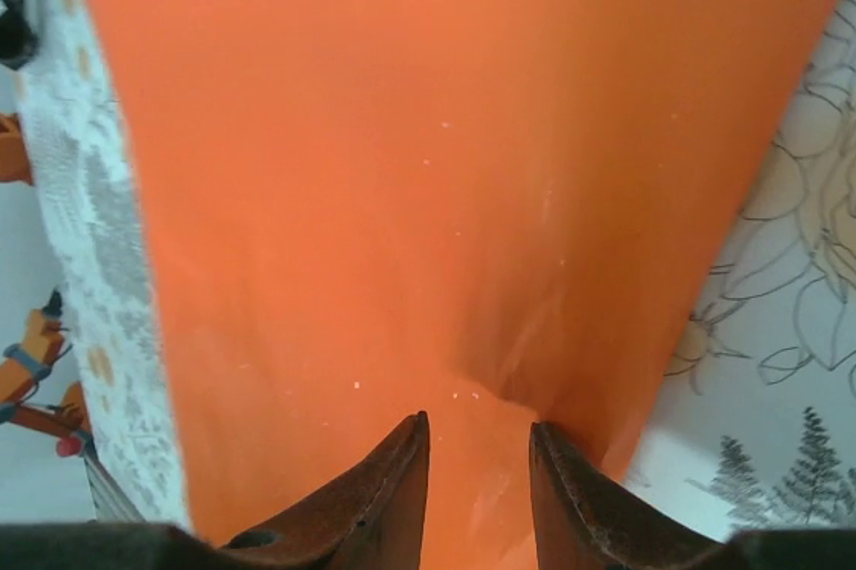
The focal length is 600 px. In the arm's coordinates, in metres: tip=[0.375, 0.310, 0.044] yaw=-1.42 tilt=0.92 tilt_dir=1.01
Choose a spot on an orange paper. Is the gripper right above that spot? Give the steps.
Orange paper: pixel (453, 205)
Where the gripper would land: (534, 407)
Error right in the picture ≈ -0.029 m
Error up in the picture ≈ 0.053 m
Picture right, in the arm's axes = (cos(yaw), sin(yaw)) = (cos(-1.42), sin(-1.42)) = (0.150, -0.989)
Picture up, in the arm's axes = (-sin(yaw), cos(yaw)) = (0.989, 0.150)
Move = error right * picture right + error up * picture up = -0.029 * (0.150, -0.989) + 0.053 * (0.989, 0.150) = (0.048, 0.037) m
Goal = tip + move = (0.375, 0.310) + (0.048, 0.037) = (0.423, 0.347) m
Distance to move = sqrt(0.048^2 + 0.037^2) = 0.061 m
Lined up (within 0.02 m)? 0.061 >= 0.02, so no
